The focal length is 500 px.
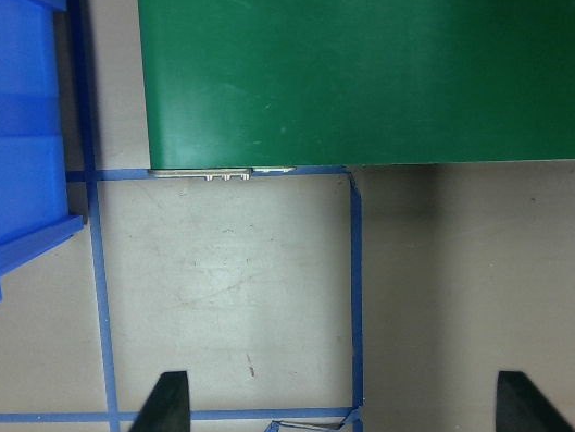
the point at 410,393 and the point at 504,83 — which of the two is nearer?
the point at 504,83

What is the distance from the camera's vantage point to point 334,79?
1.219 ft

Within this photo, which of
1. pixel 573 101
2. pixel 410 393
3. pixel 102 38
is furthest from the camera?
pixel 410 393

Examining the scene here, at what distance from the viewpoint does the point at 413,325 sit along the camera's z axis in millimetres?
478

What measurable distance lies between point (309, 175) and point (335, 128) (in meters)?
0.08

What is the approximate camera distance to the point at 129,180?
0.46 metres

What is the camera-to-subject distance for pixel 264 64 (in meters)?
0.37

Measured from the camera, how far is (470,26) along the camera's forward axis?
36.0 centimetres

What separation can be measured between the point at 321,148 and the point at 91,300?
270mm

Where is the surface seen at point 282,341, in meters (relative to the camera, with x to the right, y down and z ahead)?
(-0.005, 0.120, 0.487)

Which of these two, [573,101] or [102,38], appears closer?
[573,101]

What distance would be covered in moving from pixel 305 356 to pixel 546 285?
9.29 inches

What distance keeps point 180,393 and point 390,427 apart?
0.41 m

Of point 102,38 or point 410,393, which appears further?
point 410,393

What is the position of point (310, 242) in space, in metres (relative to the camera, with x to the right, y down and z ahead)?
(0.021, 0.024, 0.467)

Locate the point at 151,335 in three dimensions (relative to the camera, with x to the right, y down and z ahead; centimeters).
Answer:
(-13.0, 11.4, 49.2)

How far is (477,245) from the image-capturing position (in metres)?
0.46

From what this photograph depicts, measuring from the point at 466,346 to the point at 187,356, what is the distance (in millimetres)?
268

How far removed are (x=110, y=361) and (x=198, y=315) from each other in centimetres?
9.9

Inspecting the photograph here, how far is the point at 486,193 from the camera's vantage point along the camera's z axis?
0.45 metres

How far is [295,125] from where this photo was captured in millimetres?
379

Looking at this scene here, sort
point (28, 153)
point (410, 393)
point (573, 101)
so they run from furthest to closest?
point (410, 393)
point (28, 153)
point (573, 101)

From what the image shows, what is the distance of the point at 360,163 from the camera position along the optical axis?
1.246 feet
